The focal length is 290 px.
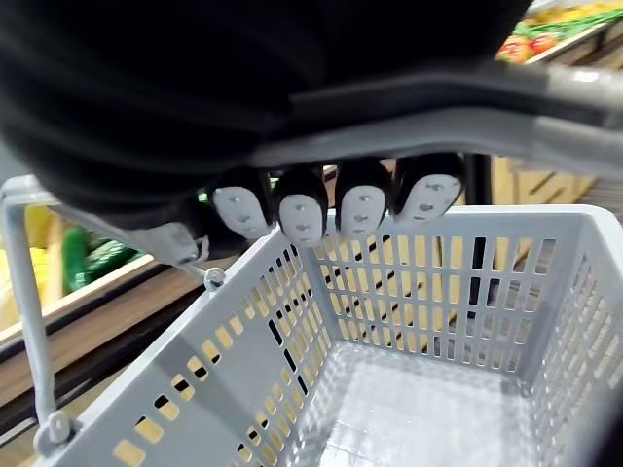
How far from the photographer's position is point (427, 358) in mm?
350

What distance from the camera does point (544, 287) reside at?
0.235 meters

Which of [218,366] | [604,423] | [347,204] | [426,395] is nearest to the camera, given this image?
[347,204]

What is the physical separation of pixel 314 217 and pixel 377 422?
305 millimetres

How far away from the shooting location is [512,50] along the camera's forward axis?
77.8 centimetres

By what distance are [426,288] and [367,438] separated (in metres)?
0.165

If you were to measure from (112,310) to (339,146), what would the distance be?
387mm

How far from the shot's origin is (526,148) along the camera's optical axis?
0.059m

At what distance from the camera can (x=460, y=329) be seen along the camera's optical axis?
1.000ft

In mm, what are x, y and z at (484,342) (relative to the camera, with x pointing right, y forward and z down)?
(186, 302, 101)

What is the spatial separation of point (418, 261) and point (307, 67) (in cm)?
30.6

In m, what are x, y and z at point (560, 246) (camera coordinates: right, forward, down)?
(0.191, 0.218, 0.001)

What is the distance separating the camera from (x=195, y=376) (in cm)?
20.7

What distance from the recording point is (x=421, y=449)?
0.934 ft

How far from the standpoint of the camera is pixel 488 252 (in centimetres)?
25.0

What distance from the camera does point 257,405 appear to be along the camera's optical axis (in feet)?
0.871

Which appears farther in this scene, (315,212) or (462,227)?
(462,227)

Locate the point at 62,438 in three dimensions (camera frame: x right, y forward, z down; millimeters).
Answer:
(-121, 145, 97)

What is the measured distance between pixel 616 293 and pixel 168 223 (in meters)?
0.206

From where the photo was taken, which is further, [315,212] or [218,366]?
[218,366]

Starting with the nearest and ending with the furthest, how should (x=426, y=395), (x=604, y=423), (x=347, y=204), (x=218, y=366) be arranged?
(x=347, y=204)
(x=604, y=423)
(x=218, y=366)
(x=426, y=395)

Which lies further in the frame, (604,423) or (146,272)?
(146,272)

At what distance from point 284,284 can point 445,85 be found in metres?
0.268
